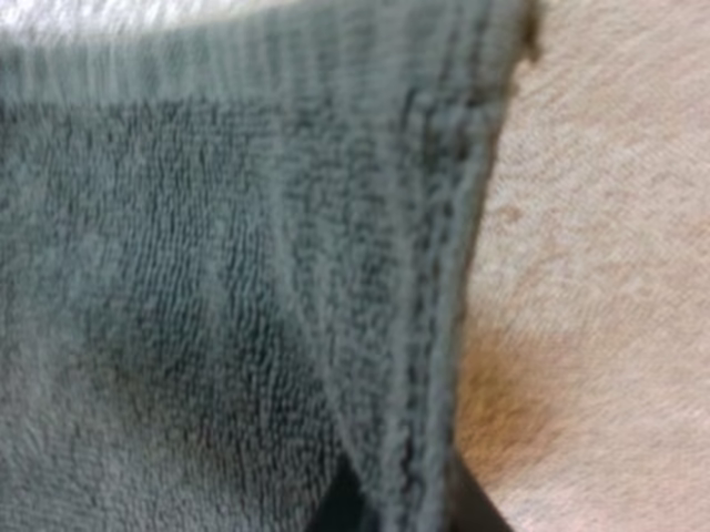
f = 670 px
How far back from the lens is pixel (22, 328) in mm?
159

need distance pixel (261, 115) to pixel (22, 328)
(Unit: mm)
75

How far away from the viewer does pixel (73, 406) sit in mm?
161

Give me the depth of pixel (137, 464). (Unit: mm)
163

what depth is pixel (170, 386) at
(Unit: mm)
157

